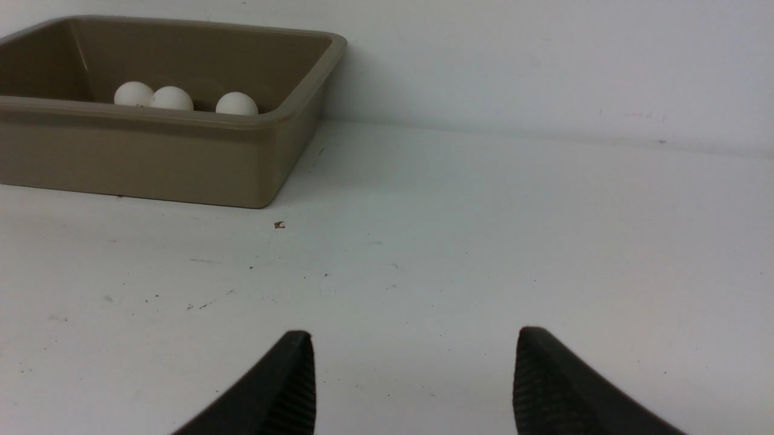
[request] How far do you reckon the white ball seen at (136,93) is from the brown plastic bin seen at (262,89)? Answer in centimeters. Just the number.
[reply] 12.0
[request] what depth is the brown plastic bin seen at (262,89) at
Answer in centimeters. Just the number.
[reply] 56.3
